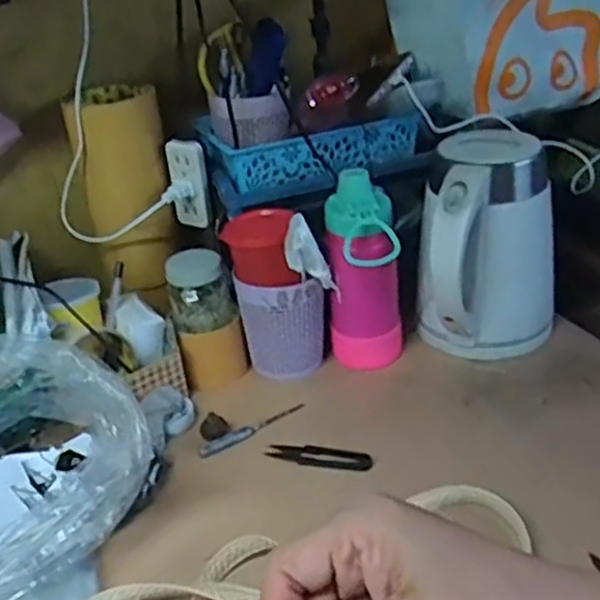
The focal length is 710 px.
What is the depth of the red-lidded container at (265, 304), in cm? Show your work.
Opposite edges: (255, 209), (300, 377)
True span across the line of sight ≈ 18.5 cm
Apparent span = √((300 − 255)² + (377 − 209)²) = 174 px
Distance = focal length × true span ÷ apparent span = 710 × 18.5 ÷ 174 = 75.5 cm
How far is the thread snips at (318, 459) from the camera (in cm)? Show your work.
Opposite edges: (265, 451), (373, 465)
True span across the line of sight ≈ 10.1 cm
Apparent span = √((373 − 265)² + (465 − 451)²) = 109 px
Distance = focal length × true span ÷ apparent span = 710 × 10.1 ÷ 109 = 65.8 cm
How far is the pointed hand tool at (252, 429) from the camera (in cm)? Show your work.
Opposite edges: (199, 453), (304, 405)
True span across the line of sight ≈ 11.4 cm
Apparent span = √((304 − 199)² + (453 − 405)²) = 115 px
Distance = focal length × true span ÷ apparent span = 710 × 11.4 ÷ 115 = 70.4 cm
